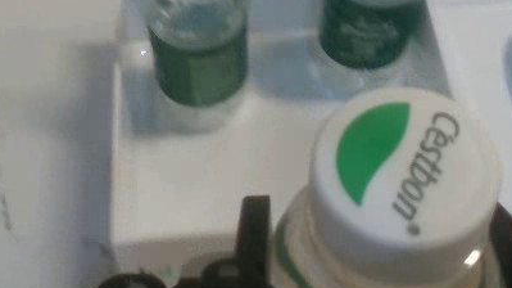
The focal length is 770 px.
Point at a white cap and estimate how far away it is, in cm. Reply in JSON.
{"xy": [406, 170], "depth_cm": 14.4}
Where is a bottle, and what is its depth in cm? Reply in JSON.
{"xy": [198, 14], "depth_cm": 41.9}
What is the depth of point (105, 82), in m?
0.544
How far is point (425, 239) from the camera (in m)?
0.137
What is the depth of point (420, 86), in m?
0.505
